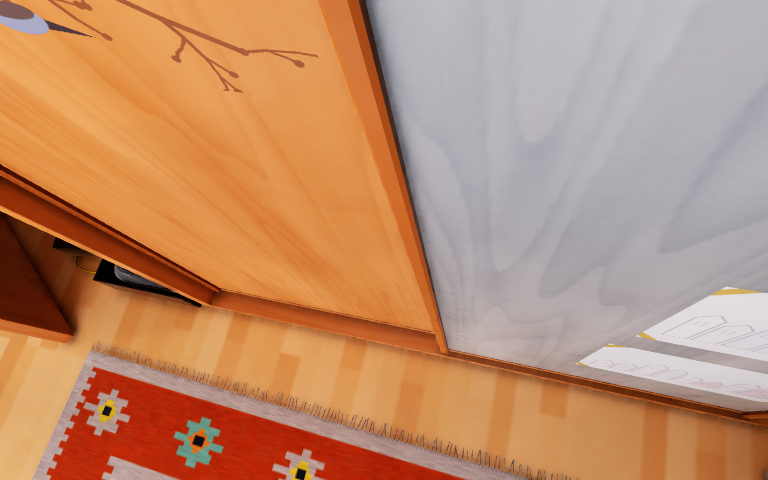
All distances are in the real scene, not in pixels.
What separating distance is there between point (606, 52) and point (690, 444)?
1.34 m

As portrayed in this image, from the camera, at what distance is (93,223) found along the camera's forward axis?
3.370 feet

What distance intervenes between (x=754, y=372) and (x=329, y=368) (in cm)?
102.1

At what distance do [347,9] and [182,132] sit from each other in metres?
0.36

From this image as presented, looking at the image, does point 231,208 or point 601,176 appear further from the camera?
point 231,208

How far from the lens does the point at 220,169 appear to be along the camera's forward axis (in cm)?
61.2

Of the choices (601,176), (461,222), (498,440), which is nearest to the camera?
(601,176)

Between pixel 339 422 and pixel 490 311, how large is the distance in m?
0.75

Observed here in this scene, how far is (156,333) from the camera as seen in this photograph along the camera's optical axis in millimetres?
1576

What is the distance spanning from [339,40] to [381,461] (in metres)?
1.28

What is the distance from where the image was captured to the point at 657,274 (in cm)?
50.3

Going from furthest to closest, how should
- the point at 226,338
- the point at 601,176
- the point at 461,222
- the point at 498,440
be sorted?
the point at 226,338
the point at 498,440
the point at 461,222
the point at 601,176

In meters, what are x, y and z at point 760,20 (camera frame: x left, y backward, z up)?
(-0.163, -0.210, 0.095)

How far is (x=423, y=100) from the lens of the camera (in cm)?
31.8

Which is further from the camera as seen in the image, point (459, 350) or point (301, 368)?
point (301, 368)

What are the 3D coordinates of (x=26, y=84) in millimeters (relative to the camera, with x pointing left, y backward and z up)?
(379, -515, 165)

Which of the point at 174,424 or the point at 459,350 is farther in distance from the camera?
the point at 174,424

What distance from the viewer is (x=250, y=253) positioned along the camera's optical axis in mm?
1003

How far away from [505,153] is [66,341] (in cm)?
173.1

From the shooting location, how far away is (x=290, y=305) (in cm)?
150.7

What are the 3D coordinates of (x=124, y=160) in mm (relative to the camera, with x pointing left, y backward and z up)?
(354, -662, 108)

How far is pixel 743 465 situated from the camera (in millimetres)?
1198

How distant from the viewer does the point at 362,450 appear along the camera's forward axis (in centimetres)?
134.7
